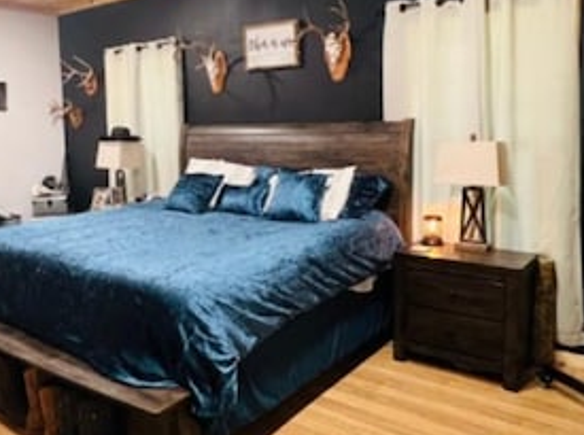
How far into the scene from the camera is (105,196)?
185 inches

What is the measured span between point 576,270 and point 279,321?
166 cm

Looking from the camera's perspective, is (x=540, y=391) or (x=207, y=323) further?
(x=540, y=391)

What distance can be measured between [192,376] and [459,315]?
62.1 inches

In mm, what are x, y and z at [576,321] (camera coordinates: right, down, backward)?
(1407, 517, -3139)

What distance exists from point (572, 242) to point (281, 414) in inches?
67.6

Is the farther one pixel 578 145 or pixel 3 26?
pixel 3 26

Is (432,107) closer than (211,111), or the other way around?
(432,107)

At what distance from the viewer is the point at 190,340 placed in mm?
1958

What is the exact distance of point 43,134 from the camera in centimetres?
517

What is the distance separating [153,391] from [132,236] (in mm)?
1085

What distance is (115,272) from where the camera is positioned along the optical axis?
218 cm

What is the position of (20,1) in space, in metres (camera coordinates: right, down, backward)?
(-2.50, -1.98, -4.67)

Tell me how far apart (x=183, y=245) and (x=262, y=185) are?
3.42 ft

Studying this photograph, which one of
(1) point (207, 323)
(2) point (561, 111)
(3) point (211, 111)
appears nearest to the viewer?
(1) point (207, 323)

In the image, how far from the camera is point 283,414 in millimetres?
2637

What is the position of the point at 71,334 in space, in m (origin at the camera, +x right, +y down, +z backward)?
(-0.92, 0.47, -2.20)

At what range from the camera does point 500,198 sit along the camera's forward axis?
325 cm

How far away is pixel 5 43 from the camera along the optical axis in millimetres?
4734

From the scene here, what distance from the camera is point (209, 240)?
2822 millimetres

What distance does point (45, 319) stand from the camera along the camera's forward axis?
229cm

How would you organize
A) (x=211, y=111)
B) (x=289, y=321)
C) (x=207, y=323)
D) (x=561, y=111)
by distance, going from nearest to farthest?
(x=207, y=323), (x=289, y=321), (x=561, y=111), (x=211, y=111)

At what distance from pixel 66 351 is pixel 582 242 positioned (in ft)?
8.54
